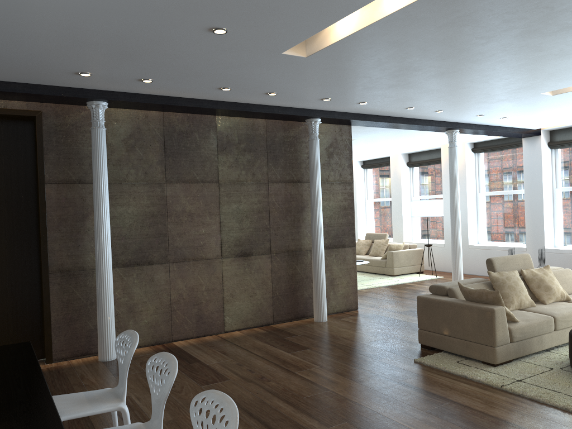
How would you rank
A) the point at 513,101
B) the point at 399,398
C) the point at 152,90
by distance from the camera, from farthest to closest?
the point at 513,101 > the point at 152,90 > the point at 399,398

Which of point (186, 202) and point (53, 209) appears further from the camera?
point (186, 202)

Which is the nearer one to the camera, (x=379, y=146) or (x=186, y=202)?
(x=186, y=202)

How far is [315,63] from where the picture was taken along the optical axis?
4.75 metres

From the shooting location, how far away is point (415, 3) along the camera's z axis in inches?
135

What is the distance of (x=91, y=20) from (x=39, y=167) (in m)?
2.53

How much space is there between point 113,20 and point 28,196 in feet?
9.65

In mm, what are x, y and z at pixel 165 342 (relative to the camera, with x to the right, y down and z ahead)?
(-1503, 1594, 6185)

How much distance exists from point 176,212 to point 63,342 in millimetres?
1974

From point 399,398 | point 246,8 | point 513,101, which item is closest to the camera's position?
point 246,8

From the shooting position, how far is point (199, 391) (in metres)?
4.47

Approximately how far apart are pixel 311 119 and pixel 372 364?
3.52 meters

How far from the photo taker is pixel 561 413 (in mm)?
3724

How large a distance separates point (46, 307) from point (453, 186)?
655 cm

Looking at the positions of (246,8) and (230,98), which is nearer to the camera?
(246,8)

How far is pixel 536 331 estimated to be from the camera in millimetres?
5069

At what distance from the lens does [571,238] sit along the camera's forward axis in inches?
378

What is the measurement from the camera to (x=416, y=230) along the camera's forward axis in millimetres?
13015

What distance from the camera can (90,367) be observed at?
532 cm

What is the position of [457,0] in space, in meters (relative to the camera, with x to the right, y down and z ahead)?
(1.18, -1.47, 3.40)

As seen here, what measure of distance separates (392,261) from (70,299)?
7.45 m

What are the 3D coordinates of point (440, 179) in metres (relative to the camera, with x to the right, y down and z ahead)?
(3.84, -0.87, 12.33)

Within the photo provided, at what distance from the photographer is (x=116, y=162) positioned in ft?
19.4
